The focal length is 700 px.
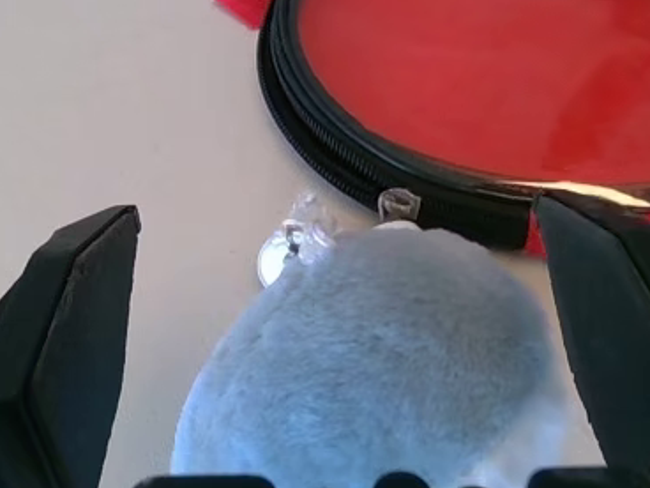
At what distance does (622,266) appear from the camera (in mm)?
96

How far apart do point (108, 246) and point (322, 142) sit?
0.427ft

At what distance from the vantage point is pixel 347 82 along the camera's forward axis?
235mm

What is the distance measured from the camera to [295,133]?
0.235 metres

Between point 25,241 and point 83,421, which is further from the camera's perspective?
point 25,241

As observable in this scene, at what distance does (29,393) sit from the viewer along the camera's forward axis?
77 millimetres

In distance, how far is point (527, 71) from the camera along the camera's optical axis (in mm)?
234

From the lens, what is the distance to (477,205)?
20.7cm

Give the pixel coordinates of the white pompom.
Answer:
(378, 365)

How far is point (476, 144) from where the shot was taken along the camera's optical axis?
0.219m

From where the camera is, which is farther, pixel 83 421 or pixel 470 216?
pixel 470 216

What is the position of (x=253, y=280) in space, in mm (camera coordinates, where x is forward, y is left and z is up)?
(215, 22, -11)

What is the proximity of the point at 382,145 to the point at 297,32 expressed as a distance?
0.060 m

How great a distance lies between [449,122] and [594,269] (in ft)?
0.419

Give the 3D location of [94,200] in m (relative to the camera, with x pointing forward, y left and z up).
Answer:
(0.237, 0.080, 0.015)

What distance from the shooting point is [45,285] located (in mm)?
92

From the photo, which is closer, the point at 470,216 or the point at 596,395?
the point at 596,395
